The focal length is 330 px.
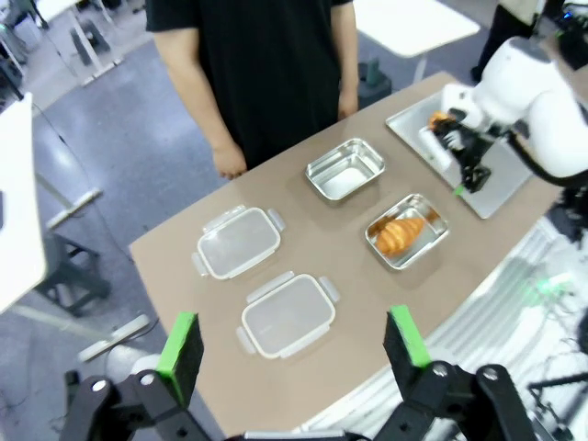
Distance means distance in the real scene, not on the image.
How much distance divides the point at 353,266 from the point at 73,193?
85.80 inches

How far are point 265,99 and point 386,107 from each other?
0.409m

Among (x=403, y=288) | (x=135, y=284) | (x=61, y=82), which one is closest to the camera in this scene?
(x=403, y=288)

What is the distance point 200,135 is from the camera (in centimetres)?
215.8

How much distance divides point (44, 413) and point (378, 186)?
7.396 ft

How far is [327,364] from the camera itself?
2.163ft

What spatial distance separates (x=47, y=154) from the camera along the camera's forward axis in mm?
2248

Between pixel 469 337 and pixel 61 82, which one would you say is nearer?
pixel 469 337

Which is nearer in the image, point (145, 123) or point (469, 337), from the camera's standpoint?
point (469, 337)

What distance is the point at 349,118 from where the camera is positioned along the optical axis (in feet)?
3.152

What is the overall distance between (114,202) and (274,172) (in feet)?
5.136

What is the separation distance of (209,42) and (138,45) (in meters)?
3.007

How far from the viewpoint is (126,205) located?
1.956 m

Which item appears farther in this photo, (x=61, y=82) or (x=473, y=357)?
(x=61, y=82)

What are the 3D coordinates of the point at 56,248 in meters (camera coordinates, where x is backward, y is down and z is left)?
(-1.379, 0.116, 1.194)

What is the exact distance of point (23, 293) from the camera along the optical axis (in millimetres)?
780

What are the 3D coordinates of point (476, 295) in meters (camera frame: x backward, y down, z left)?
(-0.830, 0.197, -0.514)

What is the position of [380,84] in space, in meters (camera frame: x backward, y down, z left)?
(-1.680, -0.771, -0.477)

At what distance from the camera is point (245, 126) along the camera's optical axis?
0.842 m

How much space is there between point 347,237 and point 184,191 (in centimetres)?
144.4

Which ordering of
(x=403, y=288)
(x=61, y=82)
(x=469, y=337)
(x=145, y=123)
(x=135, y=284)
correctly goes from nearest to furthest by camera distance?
(x=403, y=288) → (x=469, y=337) → (x=135, y=284) → (x=145, y=123) → (x=61, y=82)

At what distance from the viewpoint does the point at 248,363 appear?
66.9 cm

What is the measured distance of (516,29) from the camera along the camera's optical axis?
1502 mm
